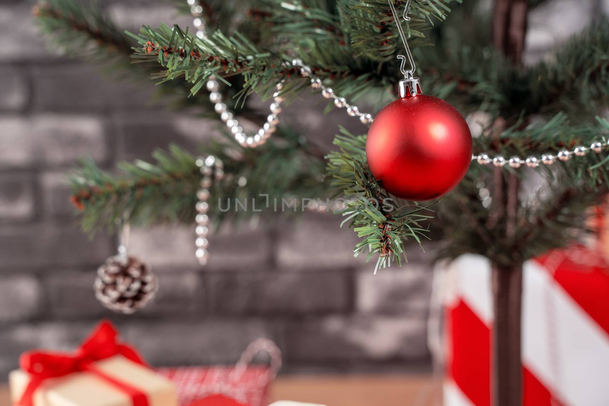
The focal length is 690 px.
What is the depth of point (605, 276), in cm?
58.9
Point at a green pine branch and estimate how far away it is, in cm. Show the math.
Location: (184, 179)
Edge pixels: (73, 199), (323, 166)
Apparent size = √((323 − 73)² + (199 − 166)²) = 252 px
Physical size ≈ 19.5 cm
Depth = focal length × physical size / apparent size = 690 × 19.5 / 252 = 53.4 cm
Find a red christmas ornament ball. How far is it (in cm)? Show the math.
Location: (418, 147)
Edge pixels: (374, 176), (463, 119)
Apparent size = √((463 − 374)² + (176 − 119)²) = 106 px
Physical size ≈ 5.6 cm
Depth = focal length × physical size / apparent size = 690 × 5.6 / 106 = 36.5 cm
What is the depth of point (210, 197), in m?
0.524
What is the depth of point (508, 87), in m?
0.487
